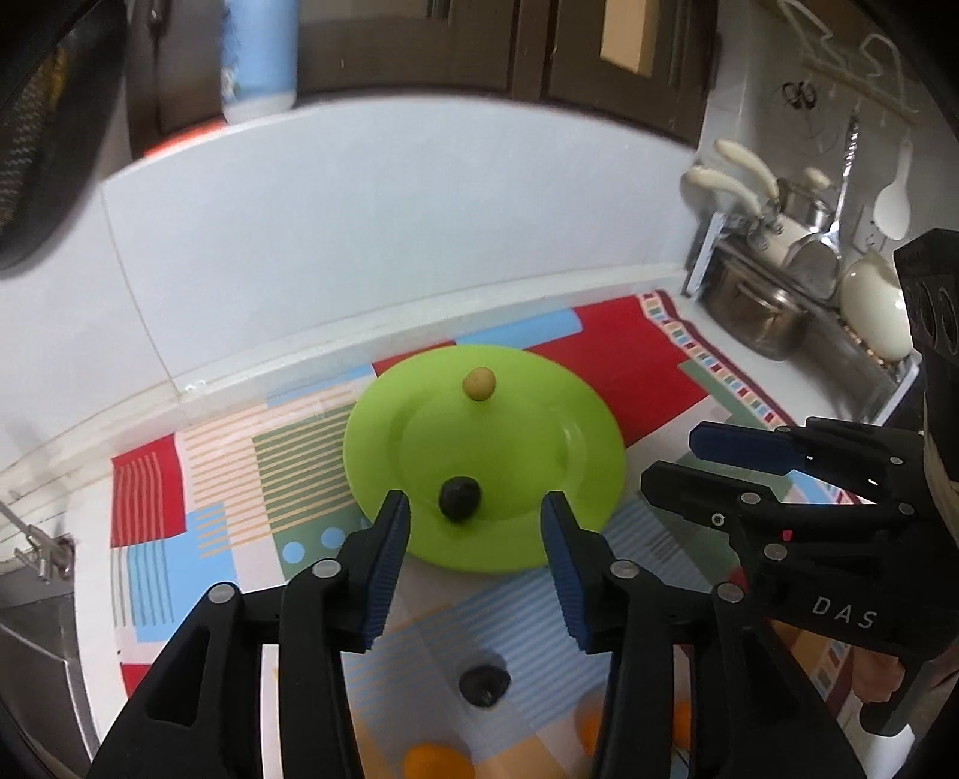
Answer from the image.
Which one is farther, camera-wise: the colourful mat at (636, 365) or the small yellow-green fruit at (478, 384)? That would be the colourful mat.
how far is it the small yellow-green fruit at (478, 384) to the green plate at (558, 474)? approx 101 mm
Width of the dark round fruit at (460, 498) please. Best guess: 28 mm.
